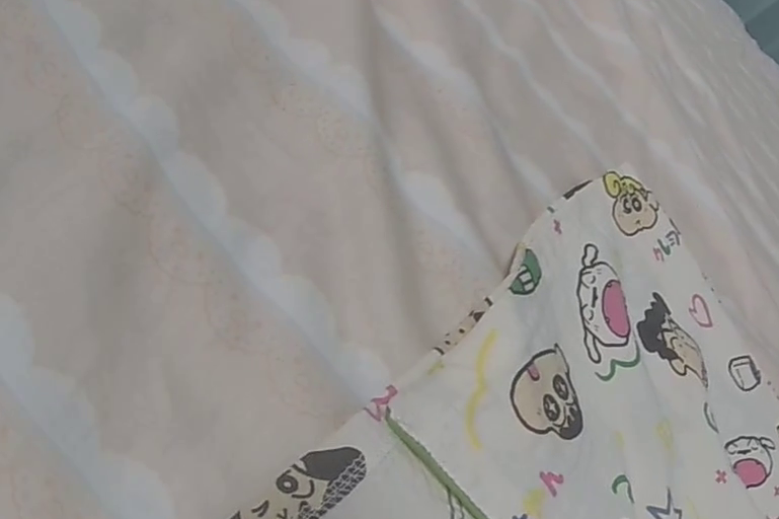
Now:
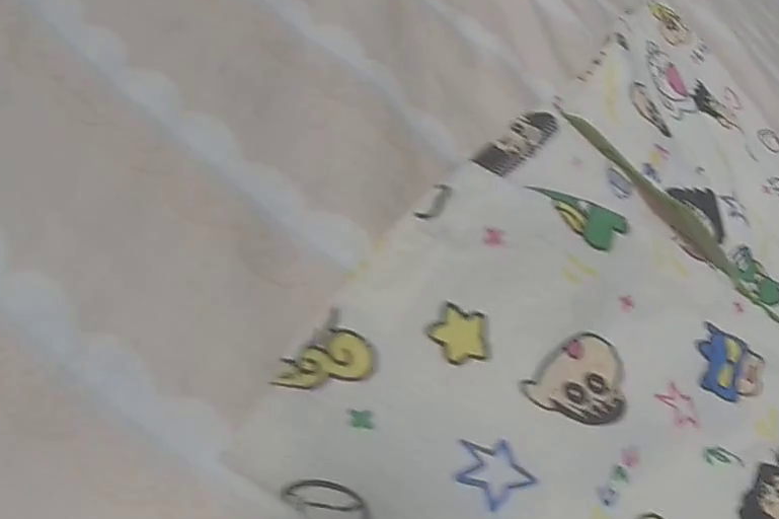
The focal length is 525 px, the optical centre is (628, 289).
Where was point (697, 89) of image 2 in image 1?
[650, 311]
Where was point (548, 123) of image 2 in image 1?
[348, 465]
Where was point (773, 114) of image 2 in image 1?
[754, 318]
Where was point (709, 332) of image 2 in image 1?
out of view
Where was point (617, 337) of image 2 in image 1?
out of view
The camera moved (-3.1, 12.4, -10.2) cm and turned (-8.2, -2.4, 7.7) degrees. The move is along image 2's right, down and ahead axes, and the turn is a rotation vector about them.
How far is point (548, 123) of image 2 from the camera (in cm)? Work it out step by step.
Same point in image 1: (348, 465)
Lens distortion: too large to triangulate
Depth by eye ≈ 25.5 cm
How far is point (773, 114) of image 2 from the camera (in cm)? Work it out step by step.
Same point in image 1: (754, 318)
Lens distortion: too large to triangulate
Depth by eye ≈ 50.5 cm
